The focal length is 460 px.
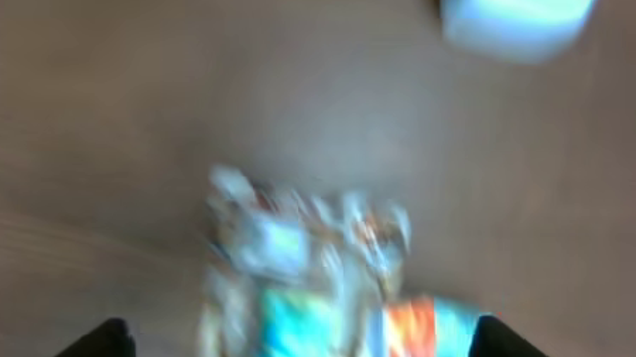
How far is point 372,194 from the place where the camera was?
388 millimetres

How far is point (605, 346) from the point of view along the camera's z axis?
1.382 ft

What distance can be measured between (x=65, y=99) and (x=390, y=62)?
0.871 ft

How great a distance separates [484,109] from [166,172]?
27.0cm

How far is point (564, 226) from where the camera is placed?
1.358 ft

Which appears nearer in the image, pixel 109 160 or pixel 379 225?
pixel 109 160

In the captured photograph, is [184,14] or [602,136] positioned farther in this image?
[602,136]

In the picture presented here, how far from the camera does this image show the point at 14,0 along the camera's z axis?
0.34 meters

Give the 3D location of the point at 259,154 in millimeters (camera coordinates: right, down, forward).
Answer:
(-48, -20, 373)

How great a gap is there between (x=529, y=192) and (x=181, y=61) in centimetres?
31.2

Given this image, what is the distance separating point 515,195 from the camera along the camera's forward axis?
0.41 metres

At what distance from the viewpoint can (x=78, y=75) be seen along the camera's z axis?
1.149ft

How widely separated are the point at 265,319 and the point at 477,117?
0.24 meters

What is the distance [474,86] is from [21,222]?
1.269 feet

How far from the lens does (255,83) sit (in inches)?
14.65

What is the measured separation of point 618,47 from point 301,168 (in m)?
0.30

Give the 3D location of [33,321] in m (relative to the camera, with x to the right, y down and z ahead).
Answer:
(-0.228, 0.114, 0.345)

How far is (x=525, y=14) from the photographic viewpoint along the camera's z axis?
1.129 ft

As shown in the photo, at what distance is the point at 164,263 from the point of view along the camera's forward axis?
1.186 ft

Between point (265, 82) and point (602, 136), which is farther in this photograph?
point (602, 136)

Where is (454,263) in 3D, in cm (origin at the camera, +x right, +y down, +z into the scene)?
(11.4, 7.2, 39.9)
